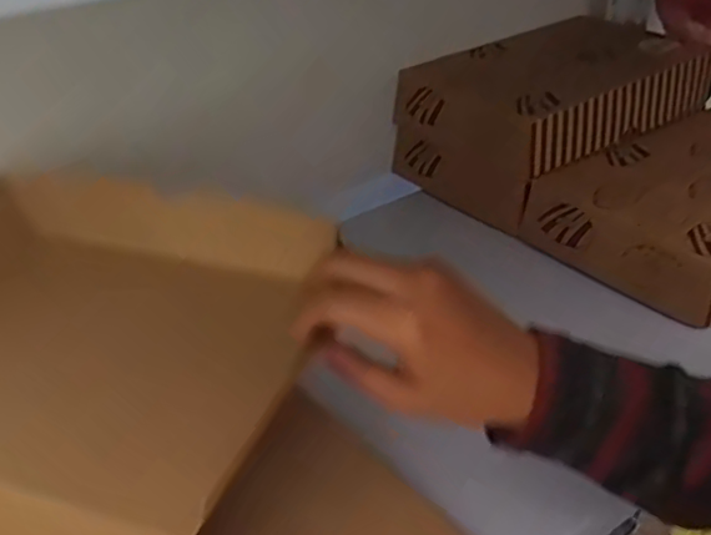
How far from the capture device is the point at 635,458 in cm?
35.8

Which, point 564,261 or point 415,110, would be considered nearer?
point 564,261

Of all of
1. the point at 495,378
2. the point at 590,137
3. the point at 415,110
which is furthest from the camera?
the point at 415,110

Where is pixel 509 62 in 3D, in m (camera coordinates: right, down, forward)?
(0.162, -0.215, 0.754)

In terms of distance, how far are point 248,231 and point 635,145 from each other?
39.7 cm

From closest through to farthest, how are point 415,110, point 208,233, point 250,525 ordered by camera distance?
point 250,525 < point 208,233 < point 415,110

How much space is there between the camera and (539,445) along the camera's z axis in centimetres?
36.8

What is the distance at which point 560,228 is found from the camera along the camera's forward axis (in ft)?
1.996

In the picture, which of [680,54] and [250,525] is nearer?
[250,525]

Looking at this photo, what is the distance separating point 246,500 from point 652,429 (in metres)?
0.222

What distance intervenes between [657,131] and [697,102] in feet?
0.312

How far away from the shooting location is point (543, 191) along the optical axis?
0.621 metres

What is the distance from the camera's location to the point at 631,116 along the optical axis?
675mm

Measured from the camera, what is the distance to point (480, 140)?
641 millimetres

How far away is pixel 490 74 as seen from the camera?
75.1 cm

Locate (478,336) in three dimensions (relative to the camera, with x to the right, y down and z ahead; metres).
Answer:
(0.057, 0.032, 0.330)

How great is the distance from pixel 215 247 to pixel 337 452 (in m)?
0.162

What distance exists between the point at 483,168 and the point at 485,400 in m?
0.356

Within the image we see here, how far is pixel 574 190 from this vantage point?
604 mm

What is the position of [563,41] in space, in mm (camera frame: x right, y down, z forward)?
(219, -238, 752)

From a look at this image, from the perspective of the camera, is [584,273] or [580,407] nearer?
[580,407]

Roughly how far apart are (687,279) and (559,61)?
0.321 meters

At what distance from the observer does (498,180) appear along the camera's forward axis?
646 millimetres
